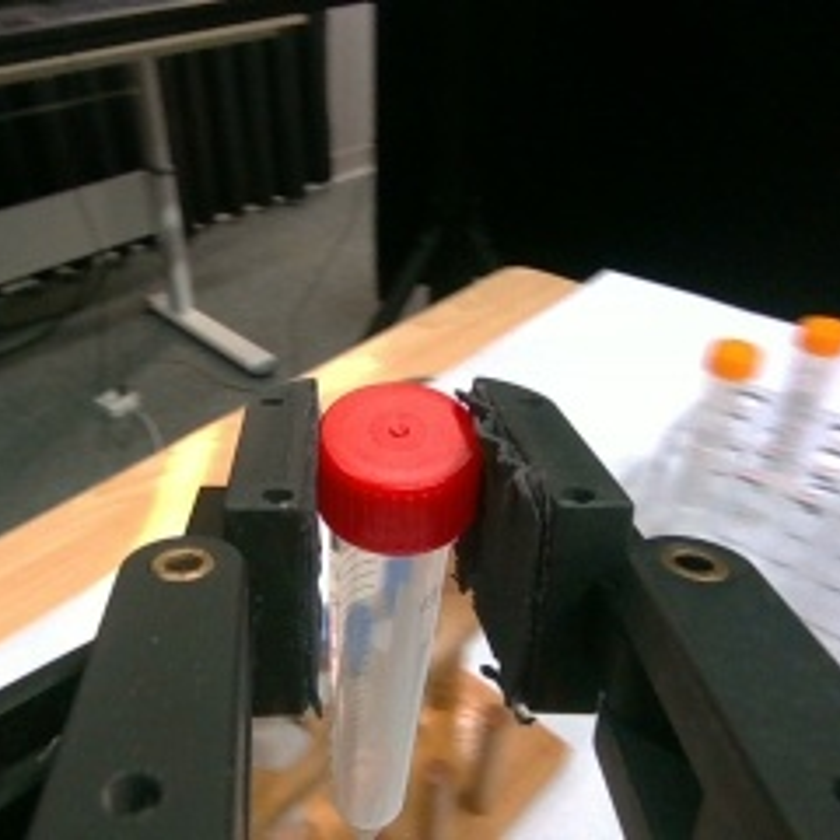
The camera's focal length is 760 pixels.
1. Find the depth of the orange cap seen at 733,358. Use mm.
338mm
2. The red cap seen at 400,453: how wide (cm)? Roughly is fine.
2cm
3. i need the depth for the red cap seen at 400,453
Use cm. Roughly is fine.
8cm
